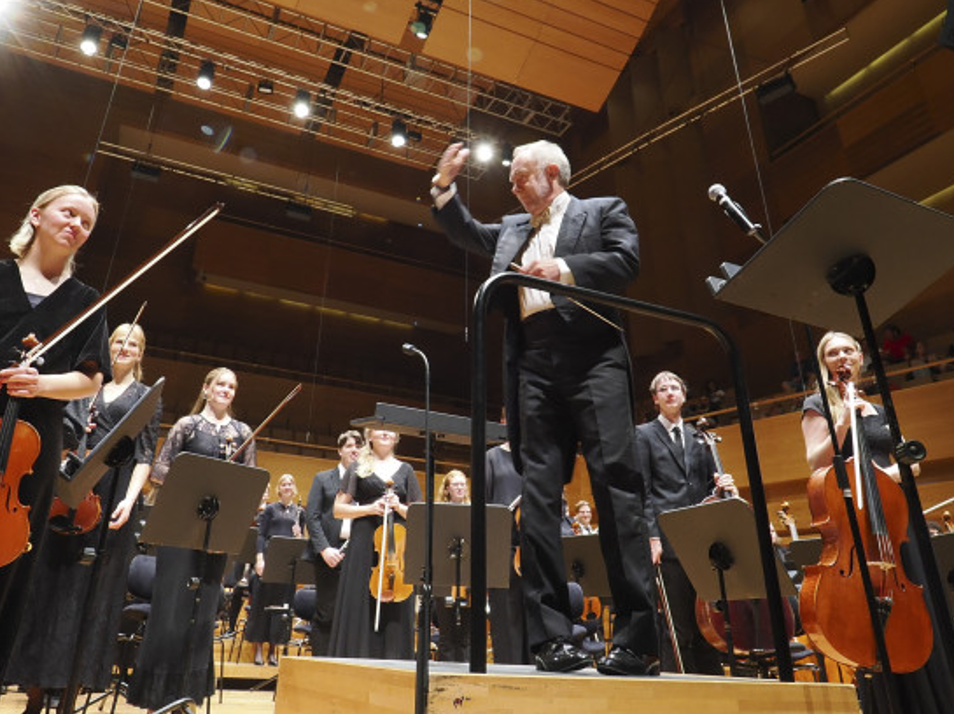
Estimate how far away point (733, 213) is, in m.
2.066
